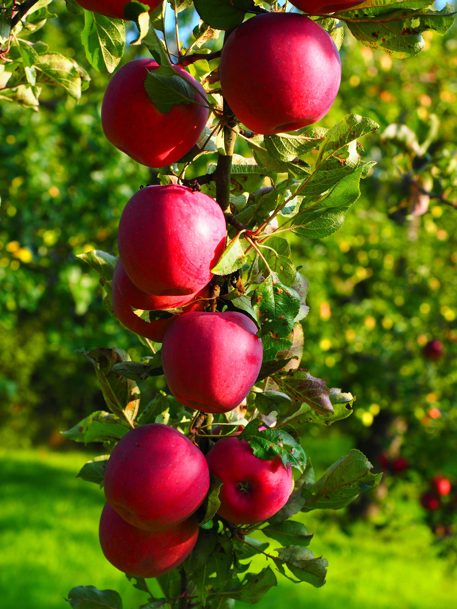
The true width of the brown stem @ [197, 57] is 5 millimetres.
In reality, the shaded apple @ [280, 72] is 75 millimetres wide.
The actual distance between the shaded apple @ [280, 72] and the small green leaf @ [340, 483] is close to 305 millimetres.
